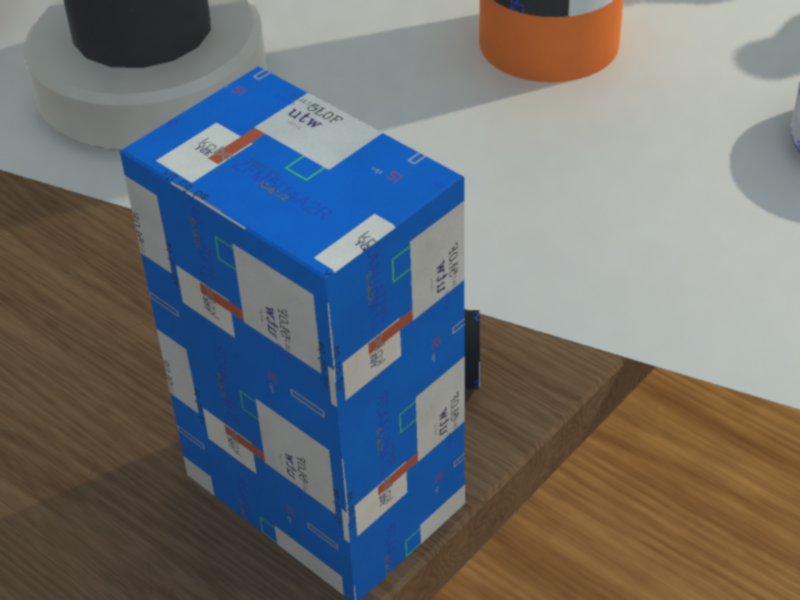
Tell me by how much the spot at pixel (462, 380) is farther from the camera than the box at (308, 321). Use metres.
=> 0.074 m
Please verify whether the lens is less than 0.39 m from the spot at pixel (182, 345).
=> no
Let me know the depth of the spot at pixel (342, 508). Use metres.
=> 0.492 m
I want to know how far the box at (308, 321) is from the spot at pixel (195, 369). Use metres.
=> 0.091 m
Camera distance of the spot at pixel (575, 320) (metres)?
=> 0.631 m
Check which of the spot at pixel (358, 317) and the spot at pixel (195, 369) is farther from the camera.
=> the spot at pixel (195, 369)
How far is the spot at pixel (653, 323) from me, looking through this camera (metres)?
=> 0.629 m
